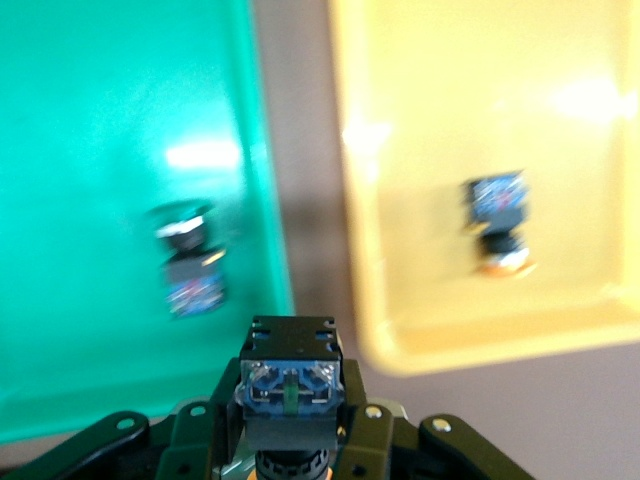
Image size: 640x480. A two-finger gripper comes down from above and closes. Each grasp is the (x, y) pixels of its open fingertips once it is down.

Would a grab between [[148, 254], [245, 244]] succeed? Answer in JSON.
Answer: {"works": true}

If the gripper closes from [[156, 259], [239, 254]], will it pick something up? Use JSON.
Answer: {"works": true}

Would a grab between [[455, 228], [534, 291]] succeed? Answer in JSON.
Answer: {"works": false, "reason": "slips"}

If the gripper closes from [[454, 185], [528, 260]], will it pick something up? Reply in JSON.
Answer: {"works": true}

